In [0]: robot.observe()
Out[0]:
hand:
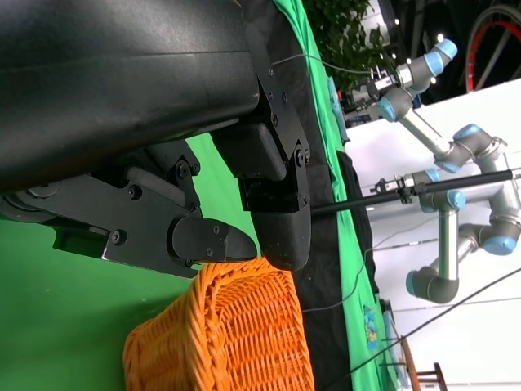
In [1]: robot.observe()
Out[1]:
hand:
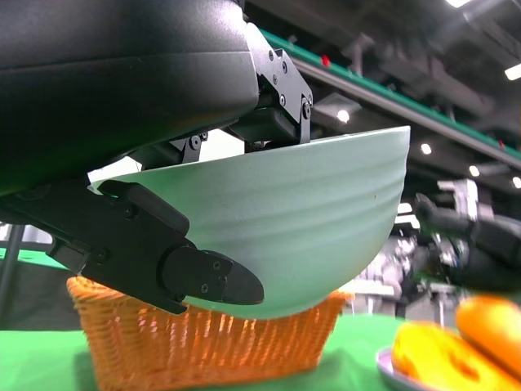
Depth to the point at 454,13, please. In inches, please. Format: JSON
{"result_in": 130.3}
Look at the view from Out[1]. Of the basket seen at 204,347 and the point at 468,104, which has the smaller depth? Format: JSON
{"result": "basket seen at 204,347"}
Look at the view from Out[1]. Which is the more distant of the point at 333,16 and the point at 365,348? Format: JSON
{"result": "point at 333,16"}
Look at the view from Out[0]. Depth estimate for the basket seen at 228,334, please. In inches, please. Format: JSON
{"result_in": 12.8}
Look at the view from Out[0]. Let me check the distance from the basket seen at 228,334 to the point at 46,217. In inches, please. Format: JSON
{"result_in": 11.2}
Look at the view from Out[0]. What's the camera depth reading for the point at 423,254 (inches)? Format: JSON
{"result_in": 71.0}
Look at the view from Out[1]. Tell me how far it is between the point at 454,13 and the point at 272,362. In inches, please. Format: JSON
{"result_in": 164.9}
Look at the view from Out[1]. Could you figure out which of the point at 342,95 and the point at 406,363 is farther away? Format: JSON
{"result": "point at 342,95"}
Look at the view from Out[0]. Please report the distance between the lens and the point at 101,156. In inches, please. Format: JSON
{"result_in": 2.4}
